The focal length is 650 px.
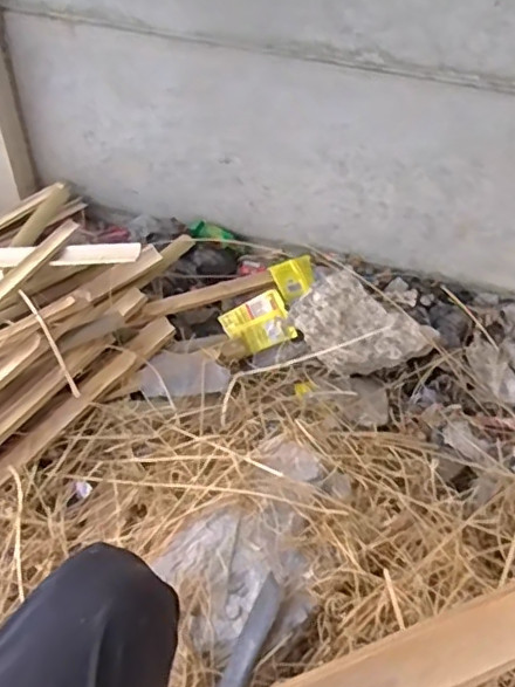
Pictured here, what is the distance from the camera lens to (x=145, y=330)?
1.14 metres

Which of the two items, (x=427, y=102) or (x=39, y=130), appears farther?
(x=39, y=130)

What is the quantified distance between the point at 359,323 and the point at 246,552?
45.6cm

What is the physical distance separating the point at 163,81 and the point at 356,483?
74.2cm

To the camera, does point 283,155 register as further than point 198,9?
Yes

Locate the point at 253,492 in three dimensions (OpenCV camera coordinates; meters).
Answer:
(-0.005, 0.200, 0.882)

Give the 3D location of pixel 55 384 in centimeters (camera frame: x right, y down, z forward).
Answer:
(-31.6, 6.4, 102.1)

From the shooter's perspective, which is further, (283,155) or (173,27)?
(283,155)

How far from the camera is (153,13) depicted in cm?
102.8

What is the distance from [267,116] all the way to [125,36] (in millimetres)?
269

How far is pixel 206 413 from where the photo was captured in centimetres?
104.1

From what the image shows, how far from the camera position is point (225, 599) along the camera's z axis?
0.82 m

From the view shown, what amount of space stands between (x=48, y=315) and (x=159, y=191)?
39.3 centimetres

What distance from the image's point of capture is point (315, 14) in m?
0.94

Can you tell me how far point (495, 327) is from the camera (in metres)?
1.14

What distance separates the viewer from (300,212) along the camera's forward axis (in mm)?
1238

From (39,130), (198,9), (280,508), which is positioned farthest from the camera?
(39,130)

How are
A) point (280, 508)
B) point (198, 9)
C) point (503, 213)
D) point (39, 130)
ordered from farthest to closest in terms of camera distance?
point (39, 130)
point (503, 213)
point (198, 9)
point (280, 508)

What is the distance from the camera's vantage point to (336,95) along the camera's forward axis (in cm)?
104.7

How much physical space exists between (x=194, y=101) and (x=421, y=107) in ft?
1.25

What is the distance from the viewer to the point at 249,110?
1.09 metres

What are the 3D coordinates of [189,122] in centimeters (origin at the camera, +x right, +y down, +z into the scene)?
(-12.2, -39.4, 114.5)

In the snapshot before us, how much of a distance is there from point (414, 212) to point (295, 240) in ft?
0.79
